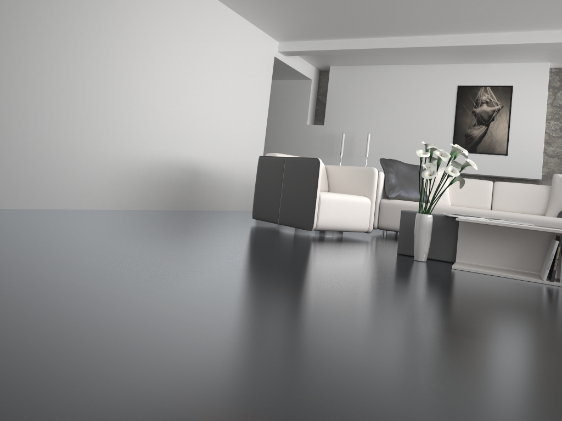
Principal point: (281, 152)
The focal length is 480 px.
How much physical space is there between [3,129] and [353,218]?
2867mm

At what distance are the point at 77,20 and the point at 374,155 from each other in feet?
16.3

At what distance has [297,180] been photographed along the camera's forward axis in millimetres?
4185

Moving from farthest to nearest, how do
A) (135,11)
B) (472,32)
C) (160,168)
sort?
(472,32) > (160,168) > (135,11)

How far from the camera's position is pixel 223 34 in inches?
232

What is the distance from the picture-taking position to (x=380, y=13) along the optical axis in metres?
5.59

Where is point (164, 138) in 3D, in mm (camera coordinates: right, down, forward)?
(-1221, -143, 5060)

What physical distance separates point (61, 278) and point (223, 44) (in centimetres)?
461

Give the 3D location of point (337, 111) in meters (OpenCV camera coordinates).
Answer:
(0.94, -0.68, 8.03)

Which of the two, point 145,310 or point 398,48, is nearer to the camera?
point 145,310

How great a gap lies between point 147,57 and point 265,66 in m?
2.39

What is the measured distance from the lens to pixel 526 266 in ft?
10.1

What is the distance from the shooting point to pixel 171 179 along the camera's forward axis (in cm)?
520

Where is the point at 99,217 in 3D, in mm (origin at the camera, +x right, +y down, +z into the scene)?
(-1391, 497, 3706)

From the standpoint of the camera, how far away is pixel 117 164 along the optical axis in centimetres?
450

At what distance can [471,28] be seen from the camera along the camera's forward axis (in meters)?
5.73

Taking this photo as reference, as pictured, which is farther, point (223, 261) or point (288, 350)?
point (223, 261)

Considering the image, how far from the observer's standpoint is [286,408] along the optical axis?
0.86 m

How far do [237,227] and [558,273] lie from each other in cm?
236

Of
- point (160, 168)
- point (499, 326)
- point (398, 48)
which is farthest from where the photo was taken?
point (398, 48)

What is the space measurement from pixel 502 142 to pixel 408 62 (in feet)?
5.94

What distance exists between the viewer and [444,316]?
5.59 feet

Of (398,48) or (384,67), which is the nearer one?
(398,48)
